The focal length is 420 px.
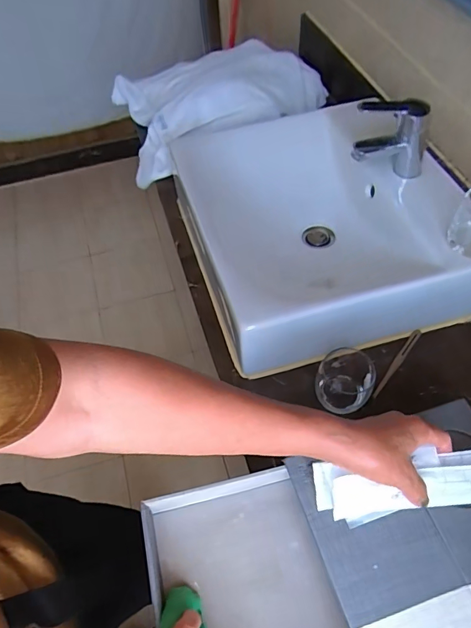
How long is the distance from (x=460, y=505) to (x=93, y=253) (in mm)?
1652

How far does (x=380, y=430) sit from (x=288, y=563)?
0.631ft

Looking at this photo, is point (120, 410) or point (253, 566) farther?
point (253, 566)

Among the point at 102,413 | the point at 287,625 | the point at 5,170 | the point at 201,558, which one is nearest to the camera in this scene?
the point at 102,413

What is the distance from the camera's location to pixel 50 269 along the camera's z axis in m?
1.730

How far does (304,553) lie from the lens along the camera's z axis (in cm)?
43.7

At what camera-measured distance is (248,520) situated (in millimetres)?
461

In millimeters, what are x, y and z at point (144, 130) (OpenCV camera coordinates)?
(-216, -430, 1057)

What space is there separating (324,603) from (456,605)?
0.410ft

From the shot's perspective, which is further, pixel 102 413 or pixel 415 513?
pixel 415 513

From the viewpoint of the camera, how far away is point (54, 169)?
204.5 cm

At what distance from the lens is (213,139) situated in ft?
2.791

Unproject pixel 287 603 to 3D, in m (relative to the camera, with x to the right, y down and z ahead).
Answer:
(0.054, 0.304, 0.409)

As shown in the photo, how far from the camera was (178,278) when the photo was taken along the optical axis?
1665 millimetres

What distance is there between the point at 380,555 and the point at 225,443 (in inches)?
7.97

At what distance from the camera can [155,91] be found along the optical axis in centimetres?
106.1

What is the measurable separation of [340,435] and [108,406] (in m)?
0.194

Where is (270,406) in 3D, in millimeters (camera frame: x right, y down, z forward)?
(30, 80, 353)

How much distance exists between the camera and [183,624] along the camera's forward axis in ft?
1.120

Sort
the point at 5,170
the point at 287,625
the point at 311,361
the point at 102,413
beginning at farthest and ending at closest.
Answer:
the point at 5,170, the point at 311,361, the point at 287,625, the point at 102,413

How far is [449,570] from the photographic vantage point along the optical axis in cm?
37.6

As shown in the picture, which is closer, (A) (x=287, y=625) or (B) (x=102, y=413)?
(B) (x=102, y=413)

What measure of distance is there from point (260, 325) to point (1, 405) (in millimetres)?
367
